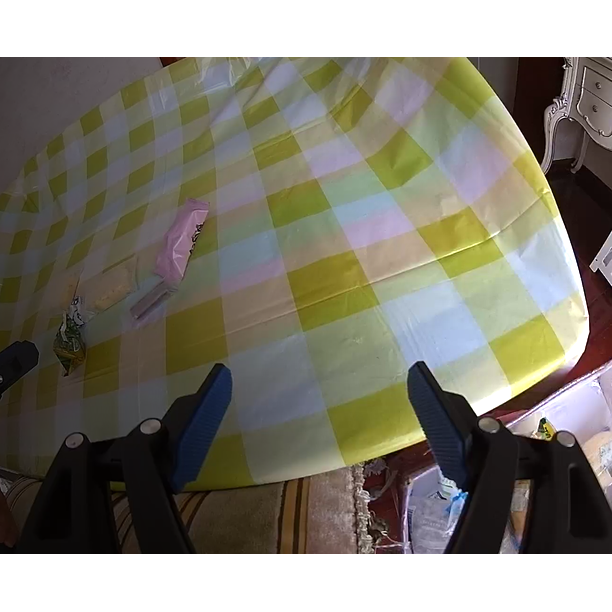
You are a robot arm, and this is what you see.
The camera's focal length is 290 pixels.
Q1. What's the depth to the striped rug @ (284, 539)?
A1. roughly 11.9 centimeters

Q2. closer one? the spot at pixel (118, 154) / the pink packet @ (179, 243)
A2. the pink packet @ (179, 243)

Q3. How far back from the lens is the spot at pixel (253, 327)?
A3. roughly 20.9 centimeters

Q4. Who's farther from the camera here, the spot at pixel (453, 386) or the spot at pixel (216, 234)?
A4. the spot at pixel (216, 234)

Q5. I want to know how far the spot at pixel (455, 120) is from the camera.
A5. roughly 19.6 centimeters

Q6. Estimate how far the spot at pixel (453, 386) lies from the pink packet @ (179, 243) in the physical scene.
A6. roughly 25.2 centimeters

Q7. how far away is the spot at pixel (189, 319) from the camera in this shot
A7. roughly 22.7 centimeters

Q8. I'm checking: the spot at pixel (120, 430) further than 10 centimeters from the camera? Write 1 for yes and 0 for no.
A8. 1

